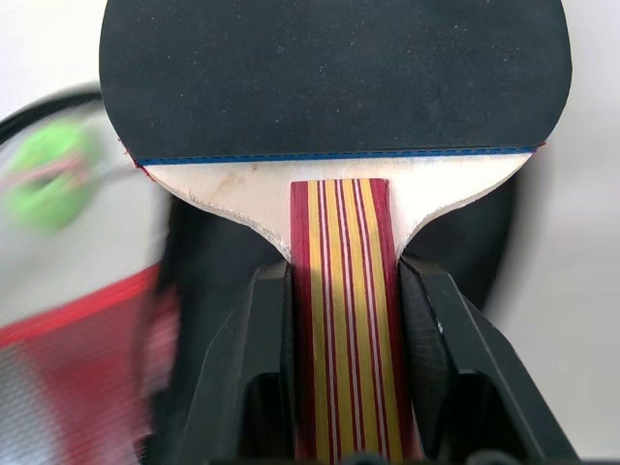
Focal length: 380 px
1. From the camera, how far is point (x=156, y=100), in millimeters?
107 mm
2. How far away from the viewer does point (x=230, y=48) sit, in millimeters?
108 mm
3. Estimate depth: point (x=271, y=200). (in millimeters)
100 mm
4. I'd like to know which is nearer the camera: point (x=328, y=22) or point (x=483, y=344).
point (x=483, y=344)
5. Quick one: depth of point (x=163, y=104), in millimeters?
107 mm
6. In this picture, how far from the camera is point (x=283, y=70), in millimeters?
107 mm
7. If you stretched a string from point (x=156, y=100) straight to point (x=163, y=104), how long would it be, in millimeters?
2 mm
8. How far is it from point (x=483, y=344) over to point (x=271, y=200), in millimeters?
59 mm
